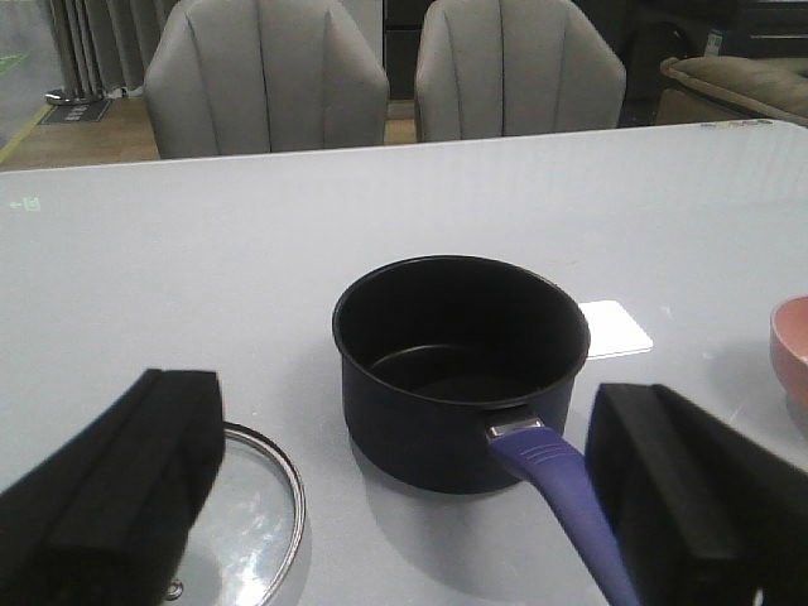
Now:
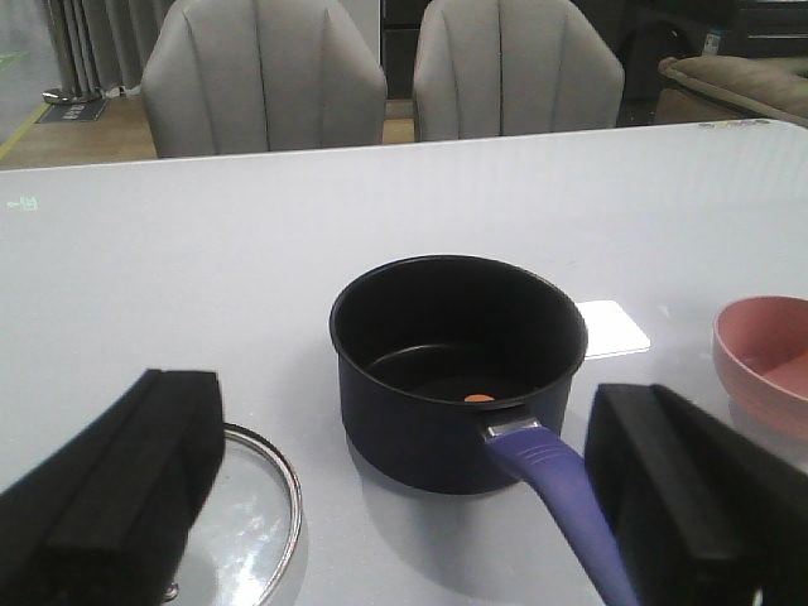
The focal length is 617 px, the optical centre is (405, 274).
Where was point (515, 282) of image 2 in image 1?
[518, 282]
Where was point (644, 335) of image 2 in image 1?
[646, 335]
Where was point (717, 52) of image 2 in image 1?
[719, 52]
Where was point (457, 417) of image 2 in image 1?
[460, 416]
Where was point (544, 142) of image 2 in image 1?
[546, 142]
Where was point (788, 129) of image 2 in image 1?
[790, 129]
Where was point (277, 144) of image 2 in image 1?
[279, 145]
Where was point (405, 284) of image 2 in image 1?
[408, 284]
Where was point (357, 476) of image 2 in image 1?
[360, 476]
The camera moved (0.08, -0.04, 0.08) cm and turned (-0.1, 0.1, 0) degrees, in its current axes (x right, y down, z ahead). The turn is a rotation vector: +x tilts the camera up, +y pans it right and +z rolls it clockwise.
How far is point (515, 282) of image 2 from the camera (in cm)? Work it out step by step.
Match in image 1: (518, 282)
Lens distortion: small
Without the rotation = (518, 282) rotated by (0.1, -0.1, 0) degrees = (517, 281)
Disparity in x = 517 - 515 = 2 px, too small to triangulate
Depth by eye ≈ 46.2 cm
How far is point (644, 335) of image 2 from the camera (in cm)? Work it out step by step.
Match in image 1: (646, 335)
Lens distortion: small
Without the rotation = (646, 335) rotated by (0.1, -0.1, 0) degrees = (645, 334)
Disparity in x = 645 - 644 = 1 px, too small to triangulate
Depth by eye ≈ 54.5 cm
